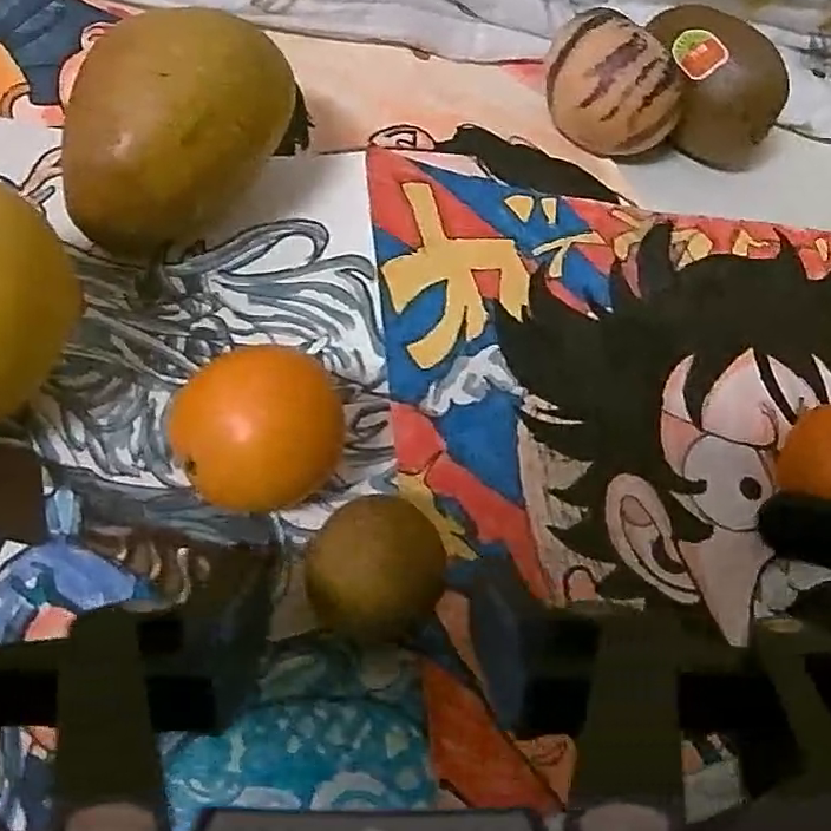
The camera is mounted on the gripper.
Question: Real size question: the brownish mango-shaped fruit at pixel (176, 126) or the small brown fruit at pixel (374, 571), which is bigger? Format: JSON
Answer: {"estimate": "brownish mango-shaped fruit"}

Question: In image coordinates, is the brownish mango-shaped fruit at pixel (176, 126) located right or left of the small brown fruit at pixel (374, 571)? Format: JSON
Answer: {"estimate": "left"}

Question: Which direction on screen, down or up, brings the small brown fruit at pixel (374, 571) to the brownish mango-shaped fruit at pixel (176, 126)? Format: JSON
Answer: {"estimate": "up"}

